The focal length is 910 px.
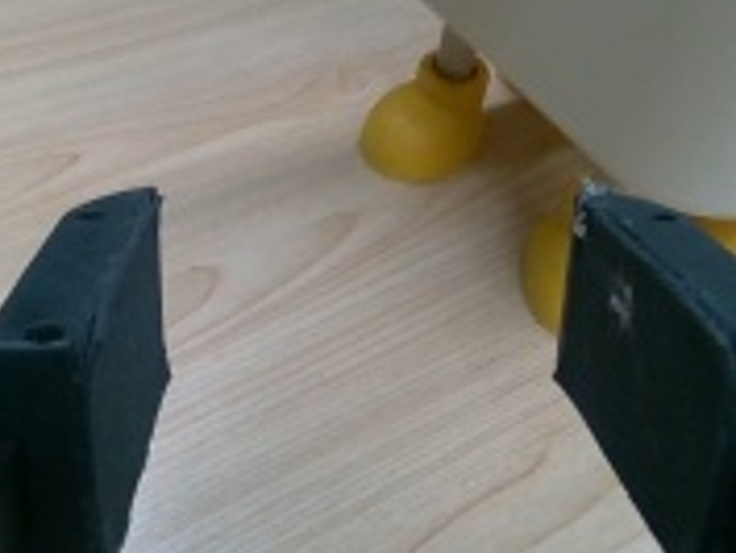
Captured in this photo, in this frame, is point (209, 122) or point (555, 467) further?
point (209, 122)

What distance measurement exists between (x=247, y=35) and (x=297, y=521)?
19.4cm

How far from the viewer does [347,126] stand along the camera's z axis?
31.5 cm

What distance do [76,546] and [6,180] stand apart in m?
0.223

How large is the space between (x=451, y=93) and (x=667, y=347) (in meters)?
0.221

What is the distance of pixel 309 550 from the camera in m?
0.217

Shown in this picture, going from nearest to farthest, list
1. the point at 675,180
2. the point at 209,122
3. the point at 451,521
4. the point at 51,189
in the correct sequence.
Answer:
1. the point at 675,180
2. the point at 451,521
3. the point at 51,189
4. the point at 209,122

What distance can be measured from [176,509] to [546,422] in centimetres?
10.1

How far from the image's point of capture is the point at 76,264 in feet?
0.276

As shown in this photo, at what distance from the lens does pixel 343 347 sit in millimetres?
257

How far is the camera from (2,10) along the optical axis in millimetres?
325

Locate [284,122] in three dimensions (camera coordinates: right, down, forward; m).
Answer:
(-0.030, -0.054, 0.312)

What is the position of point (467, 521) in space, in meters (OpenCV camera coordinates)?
(0.024, 0.060, 0.229)

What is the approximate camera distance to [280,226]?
28.1 cm

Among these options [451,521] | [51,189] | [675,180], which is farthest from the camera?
[51,189]

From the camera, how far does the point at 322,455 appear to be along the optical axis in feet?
0.769

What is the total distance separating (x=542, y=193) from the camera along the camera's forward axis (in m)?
0.309

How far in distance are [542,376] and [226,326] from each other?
90mm

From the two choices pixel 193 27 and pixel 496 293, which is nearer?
pixel 496 293

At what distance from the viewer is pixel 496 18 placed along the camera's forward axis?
0.726 feet

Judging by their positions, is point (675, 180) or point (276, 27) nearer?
point (675, 180)

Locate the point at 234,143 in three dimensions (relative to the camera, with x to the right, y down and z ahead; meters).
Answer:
(-0.046, -0.045, 0.301)
